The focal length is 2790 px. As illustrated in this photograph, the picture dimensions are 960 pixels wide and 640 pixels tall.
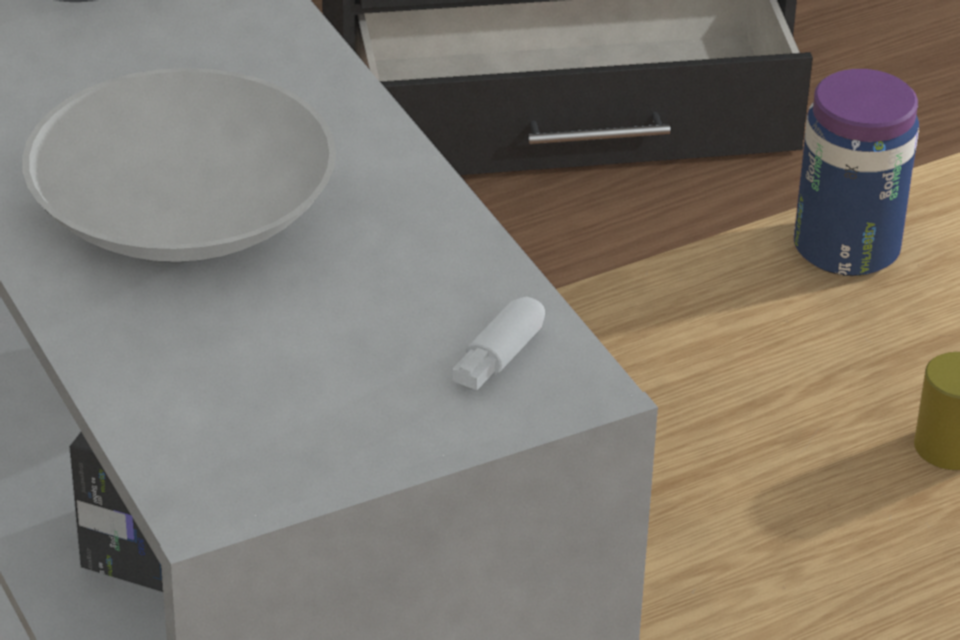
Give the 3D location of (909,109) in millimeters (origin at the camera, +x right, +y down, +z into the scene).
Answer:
(289, -142, 1882)

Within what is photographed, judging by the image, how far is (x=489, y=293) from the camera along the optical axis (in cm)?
119.4

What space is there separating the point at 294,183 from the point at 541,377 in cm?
16.0

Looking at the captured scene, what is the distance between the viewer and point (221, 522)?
3.537 feet

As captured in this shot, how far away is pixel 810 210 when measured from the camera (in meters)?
1.929

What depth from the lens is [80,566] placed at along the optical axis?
1.372m

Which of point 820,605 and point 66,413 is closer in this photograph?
point 66,413

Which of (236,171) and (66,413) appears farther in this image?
(66,413)

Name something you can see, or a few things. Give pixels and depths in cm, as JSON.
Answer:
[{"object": "jar", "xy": [856, 172], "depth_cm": 188.8}]

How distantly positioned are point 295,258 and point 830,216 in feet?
2.552

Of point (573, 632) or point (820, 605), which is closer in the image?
point (573, 632)

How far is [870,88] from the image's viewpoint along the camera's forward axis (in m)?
1.901

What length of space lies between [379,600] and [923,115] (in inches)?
92.17

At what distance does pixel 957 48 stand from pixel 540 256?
0.689 metres

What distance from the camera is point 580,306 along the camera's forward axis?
1.917 meters

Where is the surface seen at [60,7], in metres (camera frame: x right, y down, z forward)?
(-0.205, -0.153, 1.363)

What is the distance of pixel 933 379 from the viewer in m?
1.766

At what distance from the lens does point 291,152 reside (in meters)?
1.247
